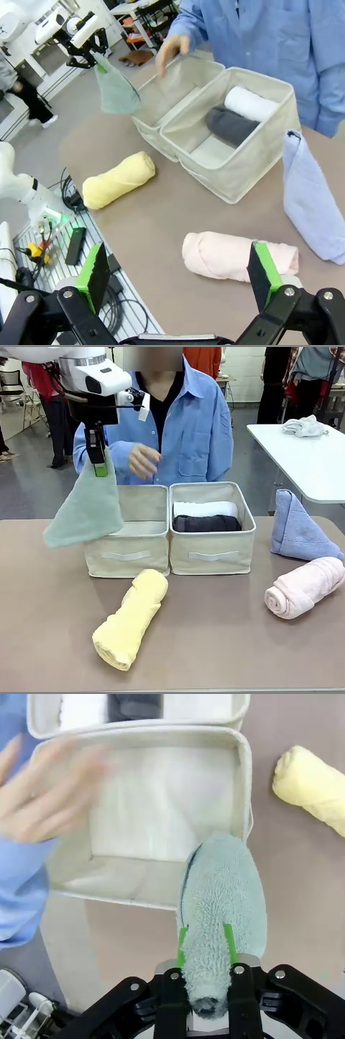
**Question:** Tell me the distance from the camera to the pale grey-green cone towel near column 222, row 905. Report lengths in mm. Roughly is fine. Return JSON.
**Answer:** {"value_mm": 156}

**Question:** Tell me the distance from the camera to the yellow roll near column 338, row 800. Report lengths in mm. Roughly is fine. Return JSON.
**Answer:** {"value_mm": 292}

**Question:** Tell me the distance from the camera to point column 284, row 982. Report lengths in mm. Roughly is fine. Return JSON.
**Answer:** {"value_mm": 93}

